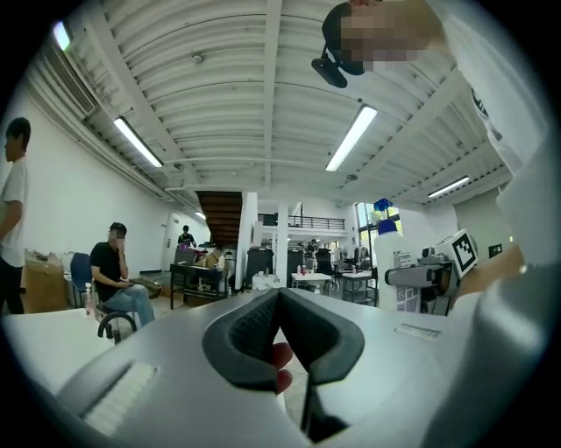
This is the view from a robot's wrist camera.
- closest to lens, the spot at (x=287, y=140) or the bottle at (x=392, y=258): bottle at (x=392, y=258)
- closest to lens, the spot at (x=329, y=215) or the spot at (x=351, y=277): spot at (x=351, y=277)
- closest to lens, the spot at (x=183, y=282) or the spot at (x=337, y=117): spot at (x=337, y=117)
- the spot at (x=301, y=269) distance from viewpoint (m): 2.75
